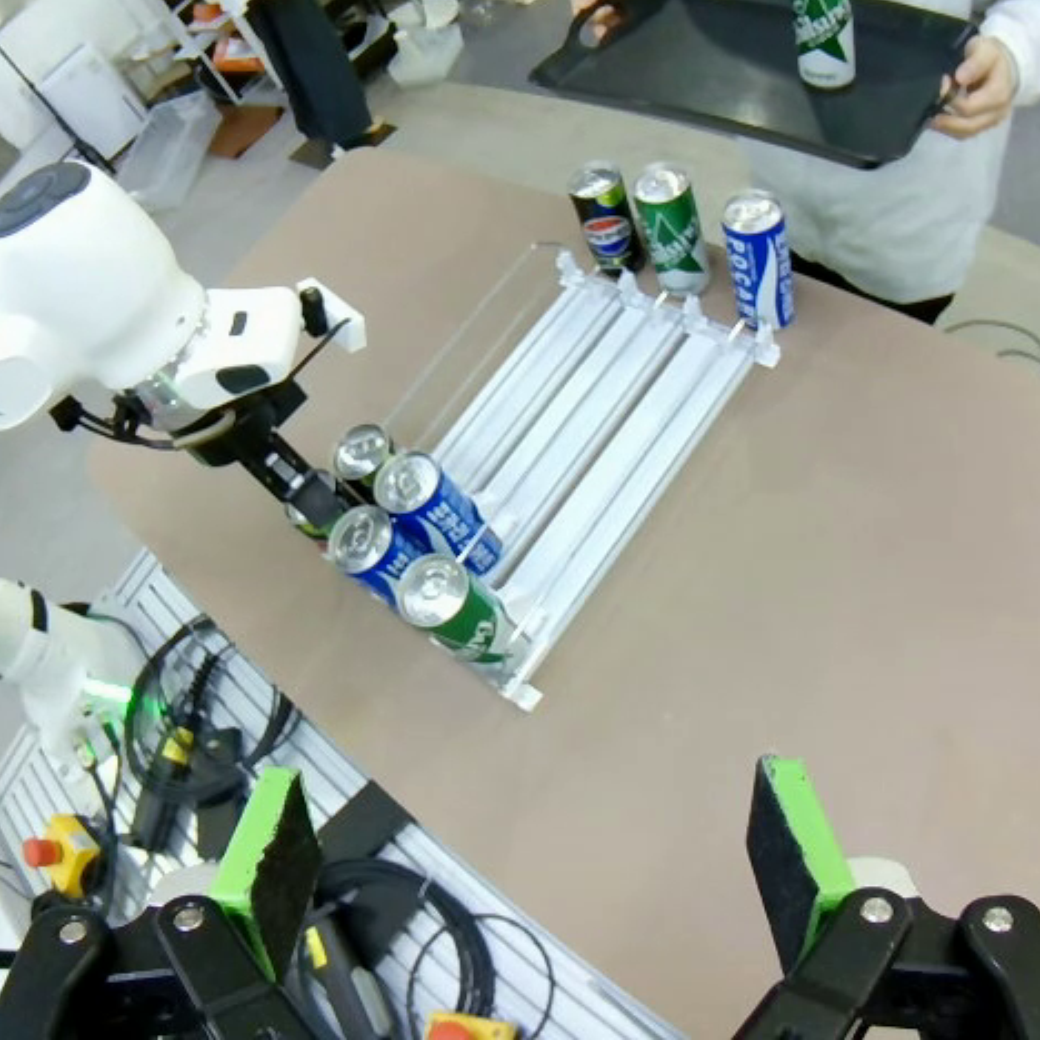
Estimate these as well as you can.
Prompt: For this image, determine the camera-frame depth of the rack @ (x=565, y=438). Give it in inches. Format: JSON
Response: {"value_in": 28.2}

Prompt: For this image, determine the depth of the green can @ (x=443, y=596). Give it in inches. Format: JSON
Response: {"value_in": 20.8}

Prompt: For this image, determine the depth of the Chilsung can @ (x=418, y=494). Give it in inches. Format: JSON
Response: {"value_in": 22.5}

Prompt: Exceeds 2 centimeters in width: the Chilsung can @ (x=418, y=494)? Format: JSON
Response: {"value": true}

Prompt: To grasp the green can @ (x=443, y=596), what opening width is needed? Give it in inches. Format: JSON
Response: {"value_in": 2.0}

